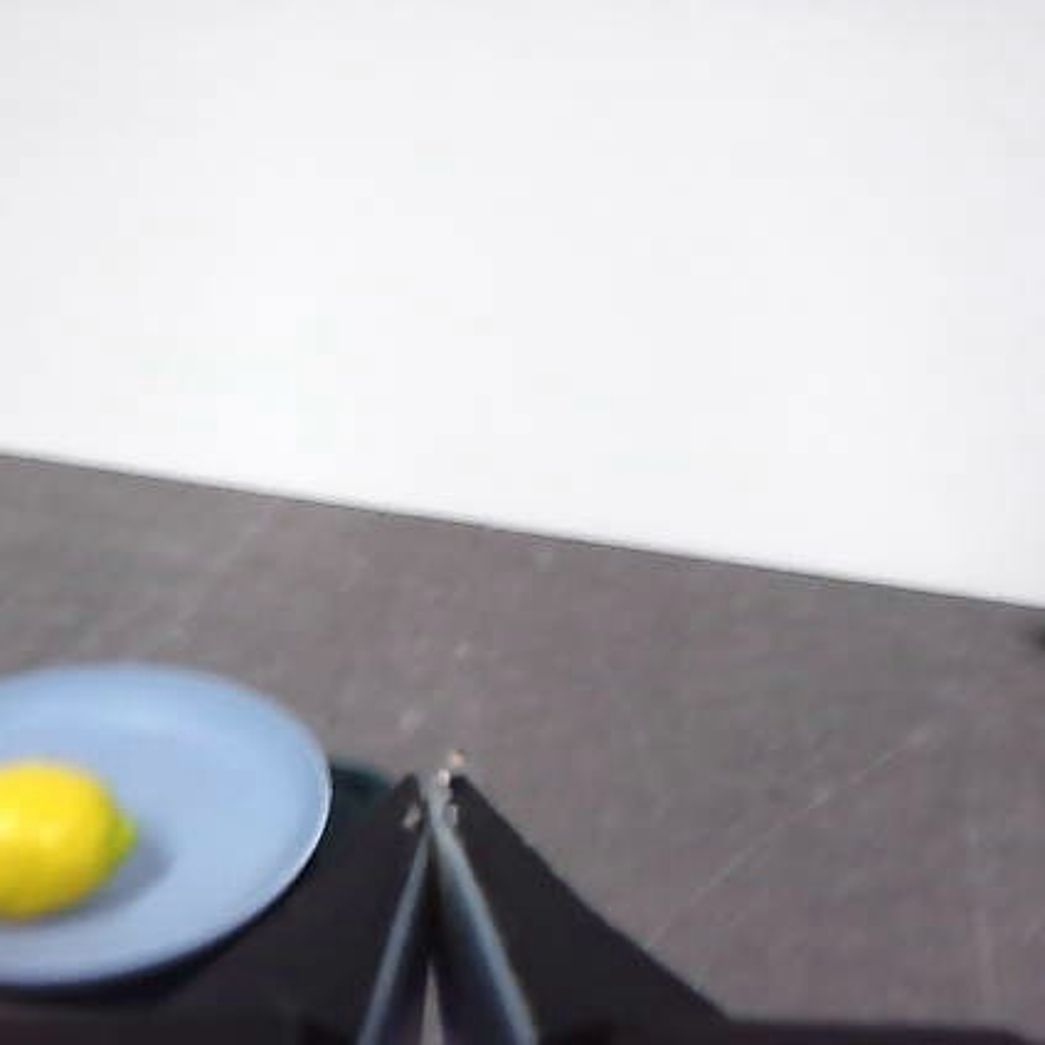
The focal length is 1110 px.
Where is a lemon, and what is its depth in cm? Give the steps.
Location: (20, 839)
Endpoints: (22, 765), (22, 920)
Apparent size = 920 − 765 = 155 px
Physical size ≈ 5.7 cm
Distance from the camera = focal length × physical size ÷ apparent size = 1110 × 5.7 ÷ 155 = 40.8 cm
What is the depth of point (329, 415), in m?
0.825
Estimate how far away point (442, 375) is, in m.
0.798
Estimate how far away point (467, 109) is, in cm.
72.0
